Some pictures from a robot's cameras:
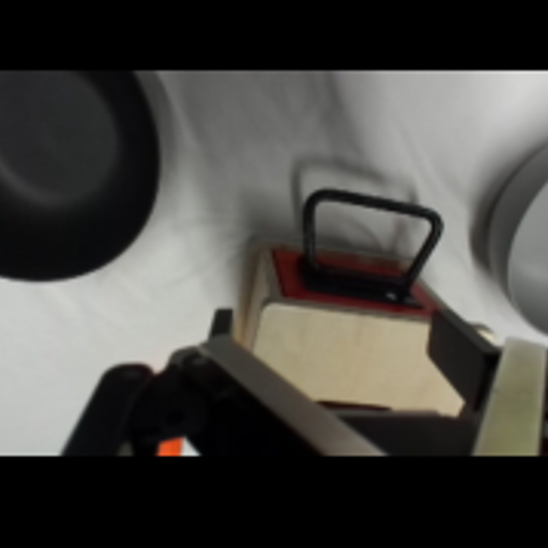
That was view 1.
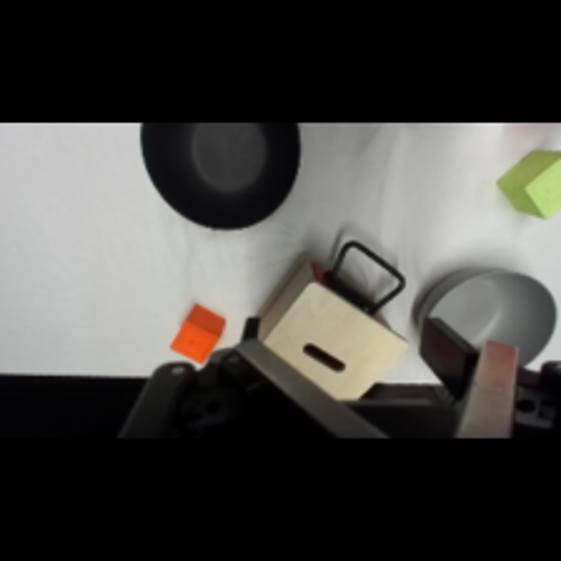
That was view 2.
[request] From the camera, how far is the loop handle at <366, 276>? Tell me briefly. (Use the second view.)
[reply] About 45.8 centimeters from the camera.
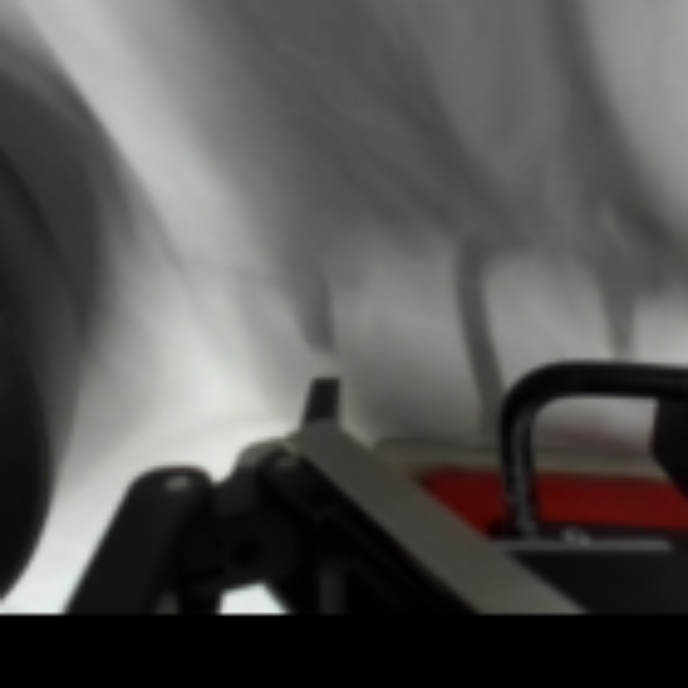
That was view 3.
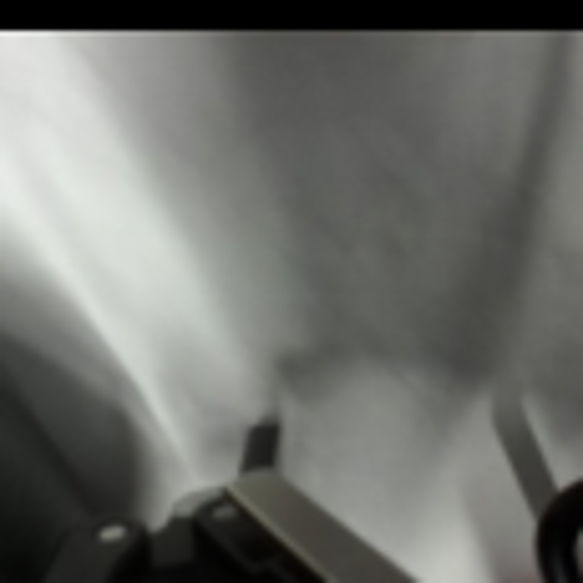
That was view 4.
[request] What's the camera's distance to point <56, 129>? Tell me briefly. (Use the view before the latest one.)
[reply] Close to 15.1 centimeters.
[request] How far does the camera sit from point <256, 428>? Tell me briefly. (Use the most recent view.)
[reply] About 14.5 centimeters from the camera.
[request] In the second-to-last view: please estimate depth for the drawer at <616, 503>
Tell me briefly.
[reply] 18.1 centimeters, roughly.
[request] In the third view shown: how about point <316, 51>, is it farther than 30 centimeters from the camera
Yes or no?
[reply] No
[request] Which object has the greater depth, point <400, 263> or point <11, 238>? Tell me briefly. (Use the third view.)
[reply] Farther: point <400, 263>
